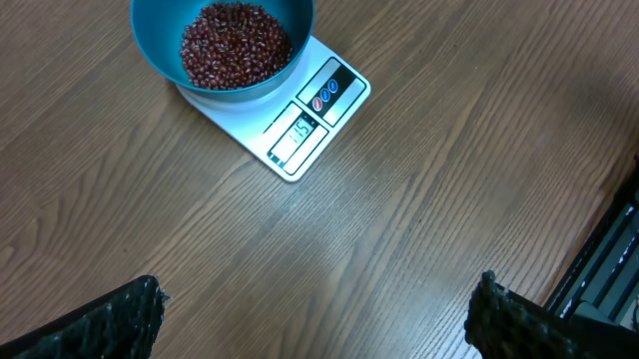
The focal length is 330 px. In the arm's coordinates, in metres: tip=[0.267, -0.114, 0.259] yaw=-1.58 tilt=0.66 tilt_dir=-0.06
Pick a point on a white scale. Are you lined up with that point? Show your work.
White scale: pixel (287, 124)
Where the gripper would land, going straight down: (310, 259)
Offset right in the picture ≈ -0.028 m
Offset up in the picture ≈ 0.148 m
Picture right, in the arm's axes = (cos(yaw), sin(yaw)) = (cos(-1.58), sin(-1.58)) = (-0.009, -1.000)
Picture up, in the arm's axes = (-sin(yaw), cos(yaw)) = (1.000, -0.009)
Move = offset right × picture right + offset up × picture up = -0.028 × (-0.009, -1.000) + 0.148 × (1.000, -0.009) = (0.148, 0.027) m
Target = tip + move = (0.267, -0.114) + (0.148, 0.027) = (0.415, -0.087) m
Length of the move = √(0.148² + 0.027²) = 0.150 m
Lined up (within 0.02 m)? 0.150 ≥ 0.02, so no
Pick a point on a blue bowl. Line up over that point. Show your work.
Blue bowl: pixel (161, 16)
Where the gripper would land, going straight down: (310, 259)
Offset right in the picture ≈ -0.151 m
Offset up in the picture ≈ 0.236 m
Picture right, in the arm's axes = (cos(yaw), sin(yaw)) = (cos(-1.58), sin(-1.58)) = (-0.009, -1.000)
Picture up, in the arm's axes = (-sin(yaw), cos(yaw)) = (1.000, -0.009)
Move = offset right × picture right + offset up × picture up = -0.151 × (-0.009, -1.000) + 0.236 × (1.000, -0.009) = (0.237, 0.149) m
Target = tip + move = (0.267, -0.114) + (0.237, 0.149) = (0.504, 0.035) m
Length of the move = √(0.237² + 0.149²) = 0.280 m
Lined up already (within 0.02 m)? 0.280 ≥ 0.02, so no
